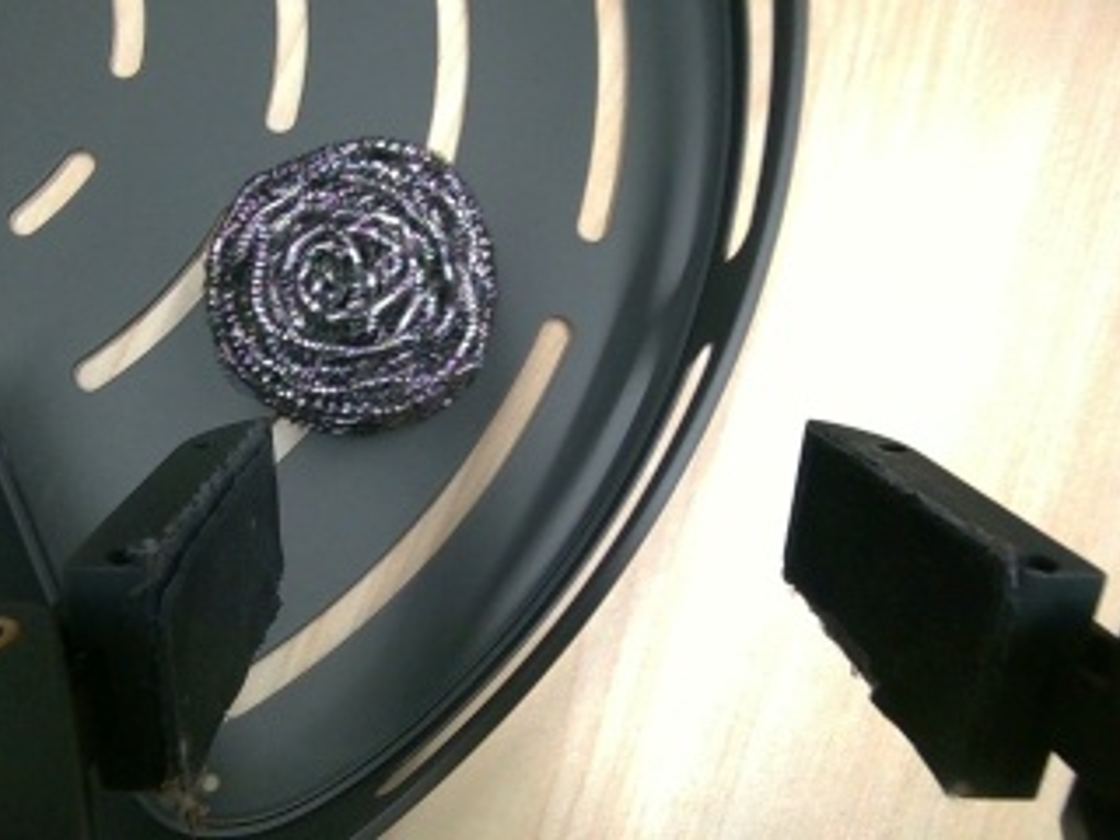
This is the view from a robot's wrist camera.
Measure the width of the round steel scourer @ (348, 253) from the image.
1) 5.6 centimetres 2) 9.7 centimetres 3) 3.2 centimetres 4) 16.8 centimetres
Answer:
1
